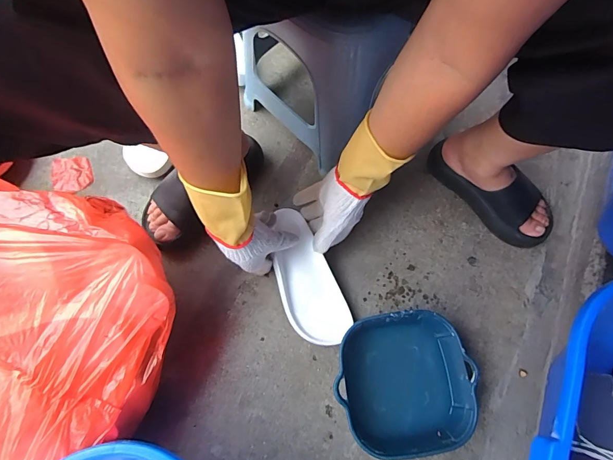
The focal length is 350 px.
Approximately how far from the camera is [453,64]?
0.937 feet

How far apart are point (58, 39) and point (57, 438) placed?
0.434 meters

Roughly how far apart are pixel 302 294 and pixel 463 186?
1.199 ft

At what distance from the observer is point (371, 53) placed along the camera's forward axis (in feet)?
1.486

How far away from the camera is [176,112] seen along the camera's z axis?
0.291m

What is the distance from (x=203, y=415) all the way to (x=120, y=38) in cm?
52.9

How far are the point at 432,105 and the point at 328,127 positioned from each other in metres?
0.269

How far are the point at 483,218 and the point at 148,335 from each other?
23.45 inches

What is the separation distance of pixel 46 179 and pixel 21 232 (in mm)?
307

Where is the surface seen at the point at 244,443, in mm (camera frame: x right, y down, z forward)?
(-92, 323, 549)

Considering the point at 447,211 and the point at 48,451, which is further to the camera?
the point at 447,211

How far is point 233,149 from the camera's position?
360 millimetres

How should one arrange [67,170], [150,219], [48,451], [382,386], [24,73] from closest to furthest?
1. [24,73]
2. [48,451]
3. [382,386]
4. [150,219]
5. [67,170]

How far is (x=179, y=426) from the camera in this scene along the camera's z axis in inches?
21.94

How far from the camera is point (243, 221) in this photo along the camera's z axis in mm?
424

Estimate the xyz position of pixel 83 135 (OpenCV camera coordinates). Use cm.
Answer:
(-22.9, -9.9, 37.5)

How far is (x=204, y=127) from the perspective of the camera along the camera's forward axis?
1.020ft

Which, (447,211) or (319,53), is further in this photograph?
(447,211)

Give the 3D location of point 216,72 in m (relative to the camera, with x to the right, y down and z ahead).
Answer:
(-0.074, -0.130, 0.291)

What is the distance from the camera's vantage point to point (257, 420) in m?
0.560

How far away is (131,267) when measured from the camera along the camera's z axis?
1.503 ft

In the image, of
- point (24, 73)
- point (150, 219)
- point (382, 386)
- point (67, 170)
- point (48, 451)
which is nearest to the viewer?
point (24, 73)

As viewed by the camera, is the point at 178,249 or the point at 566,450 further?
the point at 178,249
